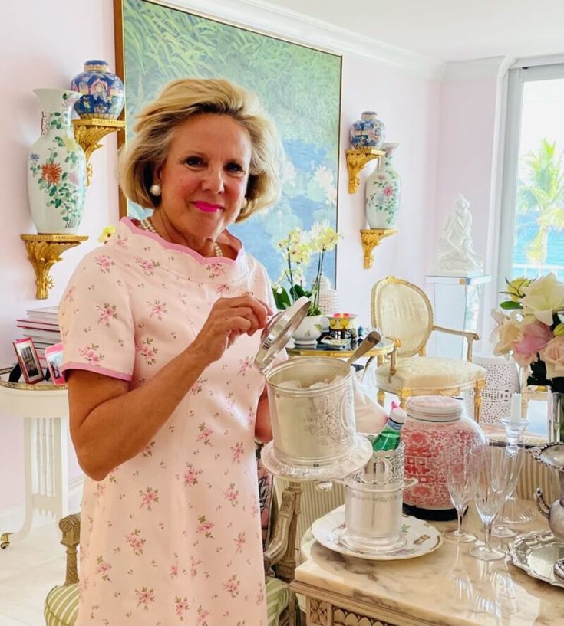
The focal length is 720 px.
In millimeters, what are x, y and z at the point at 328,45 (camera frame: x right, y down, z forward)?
(303, -1761, 4738)

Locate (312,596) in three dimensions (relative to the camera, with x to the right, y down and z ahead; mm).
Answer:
(51, 468, 1188)

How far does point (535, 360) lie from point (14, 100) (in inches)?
95.9

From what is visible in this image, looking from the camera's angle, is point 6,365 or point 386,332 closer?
point 6,365

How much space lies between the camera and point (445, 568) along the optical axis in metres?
1.21

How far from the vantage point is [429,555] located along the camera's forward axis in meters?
1.25

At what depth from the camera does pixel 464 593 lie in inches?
44.2

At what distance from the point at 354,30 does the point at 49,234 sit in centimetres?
273

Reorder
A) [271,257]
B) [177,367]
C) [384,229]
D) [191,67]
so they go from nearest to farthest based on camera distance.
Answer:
1. [177,367]
2. [191,67]
3. [271,257]
4. [384,229]

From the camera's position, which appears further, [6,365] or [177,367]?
[6,365]

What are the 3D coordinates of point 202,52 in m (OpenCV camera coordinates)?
(-0.41, -1.36, 3.75)

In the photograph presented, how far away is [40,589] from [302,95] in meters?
3.20

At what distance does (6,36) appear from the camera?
2848 mm

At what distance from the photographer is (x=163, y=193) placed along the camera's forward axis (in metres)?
1.25

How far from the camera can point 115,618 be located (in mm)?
1172

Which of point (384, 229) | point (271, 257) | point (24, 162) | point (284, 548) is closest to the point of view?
point (284, 548)

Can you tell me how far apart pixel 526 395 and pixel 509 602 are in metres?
3.57

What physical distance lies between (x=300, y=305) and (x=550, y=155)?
5293mm

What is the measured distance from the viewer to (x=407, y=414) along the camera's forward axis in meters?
1.47

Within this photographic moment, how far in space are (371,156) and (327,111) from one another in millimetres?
472

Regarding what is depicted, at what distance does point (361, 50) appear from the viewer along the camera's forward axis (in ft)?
16.5

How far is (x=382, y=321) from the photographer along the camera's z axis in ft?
15.5
